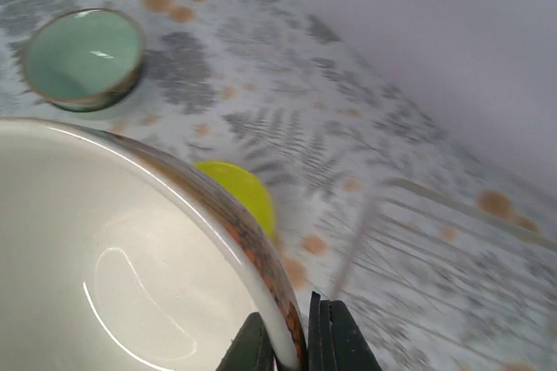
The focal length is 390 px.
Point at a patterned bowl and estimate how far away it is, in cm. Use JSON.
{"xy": [82, 53], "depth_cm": 41.8}
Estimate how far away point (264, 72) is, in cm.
48.0
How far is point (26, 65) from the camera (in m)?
0.375
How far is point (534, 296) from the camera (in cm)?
39.3
